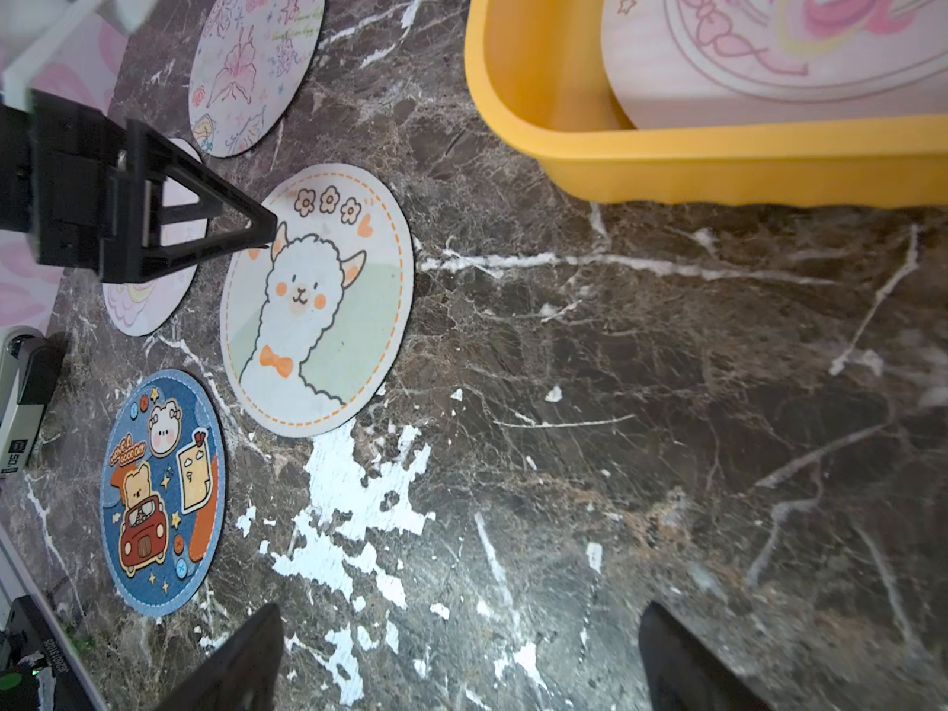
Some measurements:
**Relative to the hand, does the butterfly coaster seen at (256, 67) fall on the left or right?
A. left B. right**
A. left

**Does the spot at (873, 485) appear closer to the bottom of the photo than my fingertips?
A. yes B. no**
B. no

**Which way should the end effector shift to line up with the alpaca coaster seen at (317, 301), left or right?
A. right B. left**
B. left

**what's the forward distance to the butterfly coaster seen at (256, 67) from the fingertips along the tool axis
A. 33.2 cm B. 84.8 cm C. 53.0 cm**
A. 33.2 cm

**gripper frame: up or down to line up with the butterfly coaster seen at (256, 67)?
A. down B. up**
B. up

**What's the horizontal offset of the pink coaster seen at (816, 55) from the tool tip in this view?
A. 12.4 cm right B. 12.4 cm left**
A. 12.4 cm right

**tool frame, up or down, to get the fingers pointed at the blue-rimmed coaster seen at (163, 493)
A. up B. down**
B. down

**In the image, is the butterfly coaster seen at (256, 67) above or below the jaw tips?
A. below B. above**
B. above

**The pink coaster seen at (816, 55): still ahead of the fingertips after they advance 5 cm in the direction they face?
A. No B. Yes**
B. Yes

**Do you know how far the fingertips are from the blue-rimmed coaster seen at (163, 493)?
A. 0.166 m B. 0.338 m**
B. 0.338 m

